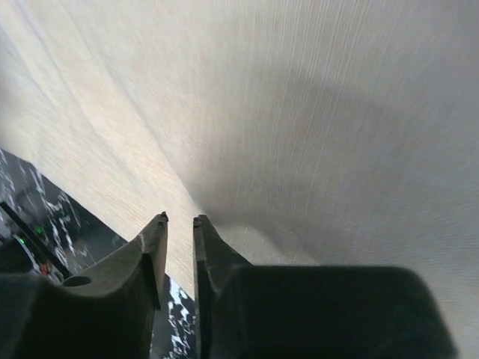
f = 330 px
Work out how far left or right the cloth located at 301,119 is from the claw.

Right 1.8 inches.

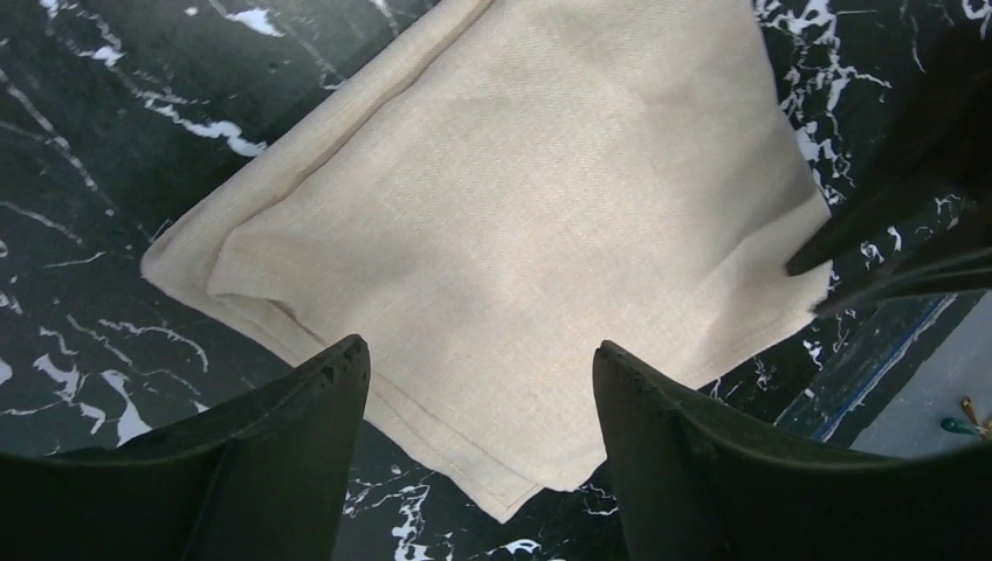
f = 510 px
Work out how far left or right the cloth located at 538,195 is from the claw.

Right 1.0 inches.

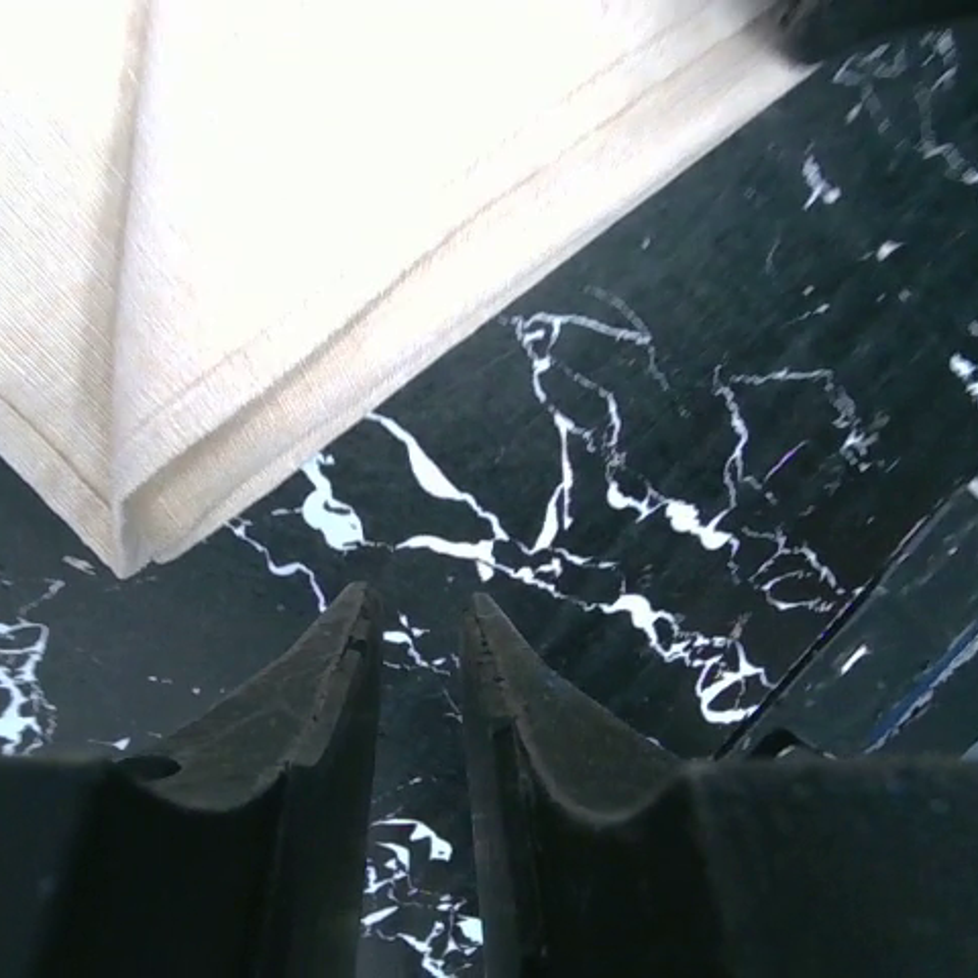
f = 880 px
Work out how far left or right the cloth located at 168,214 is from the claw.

Left 2.0 inches.

